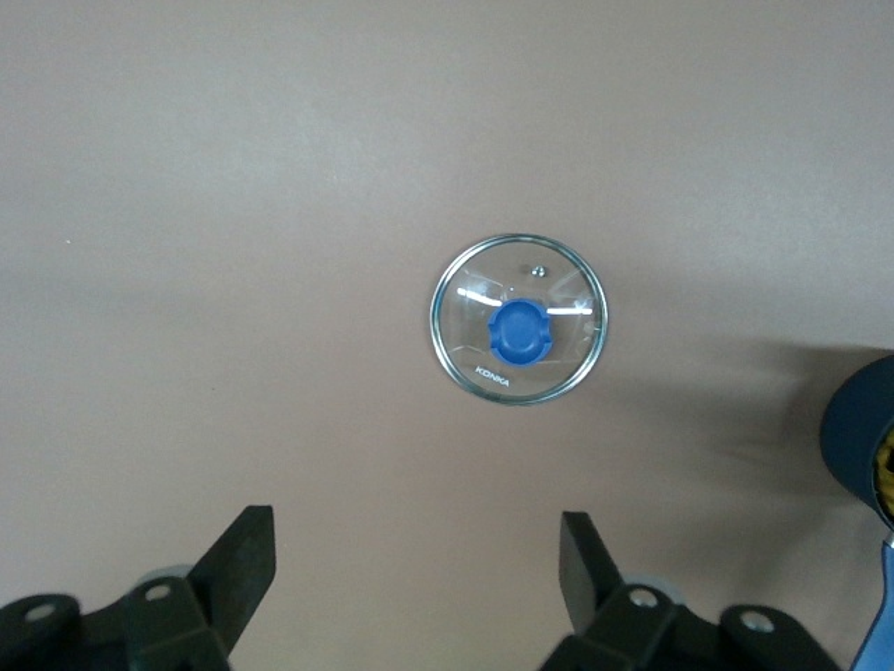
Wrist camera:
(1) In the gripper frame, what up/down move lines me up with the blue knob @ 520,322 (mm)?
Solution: 51 up
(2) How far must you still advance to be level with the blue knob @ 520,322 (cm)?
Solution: 32.9
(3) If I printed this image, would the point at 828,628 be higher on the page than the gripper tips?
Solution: no
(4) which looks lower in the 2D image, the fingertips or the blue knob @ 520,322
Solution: the fingertips
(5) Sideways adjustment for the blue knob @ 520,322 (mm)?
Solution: 72 to the right
